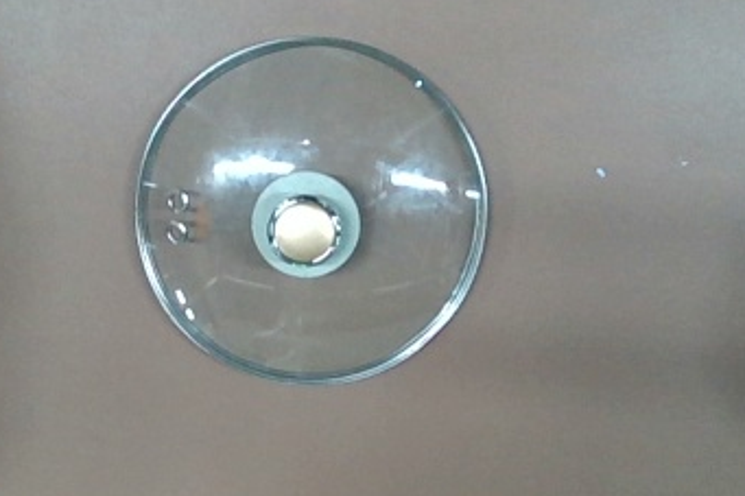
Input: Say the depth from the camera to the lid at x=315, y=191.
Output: roughly 54.4 cm
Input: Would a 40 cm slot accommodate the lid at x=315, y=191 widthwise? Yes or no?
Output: yes
